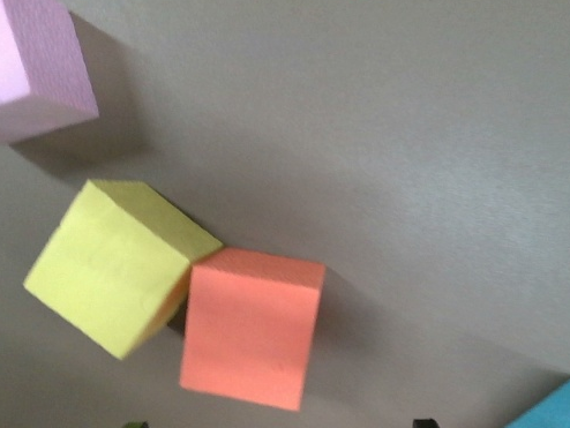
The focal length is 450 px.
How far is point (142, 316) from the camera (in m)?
0.212
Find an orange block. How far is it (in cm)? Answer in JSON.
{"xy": [254, 301], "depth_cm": 20.6}
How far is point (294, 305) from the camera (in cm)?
20.4
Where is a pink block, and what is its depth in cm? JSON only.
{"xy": [15, 83], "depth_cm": 19.8}
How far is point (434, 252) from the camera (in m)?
0.252
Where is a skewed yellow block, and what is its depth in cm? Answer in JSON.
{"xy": [113, 268], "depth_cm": 20.9}
